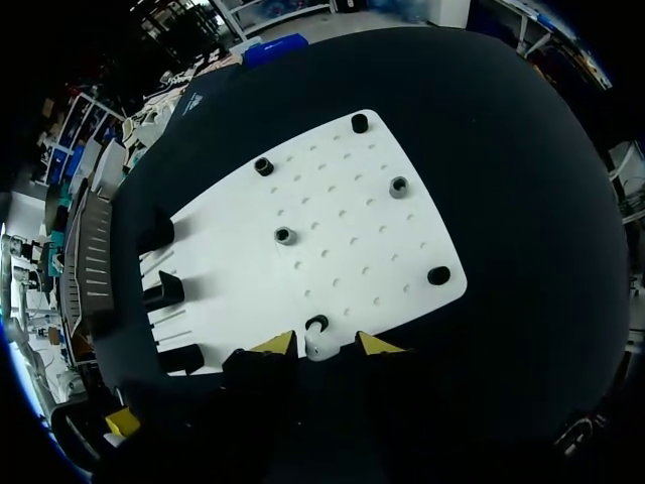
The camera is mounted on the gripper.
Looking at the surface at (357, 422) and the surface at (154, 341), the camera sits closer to the surface at (357, 422).
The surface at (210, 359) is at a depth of one hundred fifty millimetres.
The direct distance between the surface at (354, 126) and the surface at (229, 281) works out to one hundred fifty-one millimetres.
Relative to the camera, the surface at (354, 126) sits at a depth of one hundred thirty-seven millimetres.
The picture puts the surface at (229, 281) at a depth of one hundred fifty-one millimetres.
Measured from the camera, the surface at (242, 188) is one hundred fifty-nine millimetres away.
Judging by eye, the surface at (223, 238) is one hundred fifty-seven millimetres from the camera.
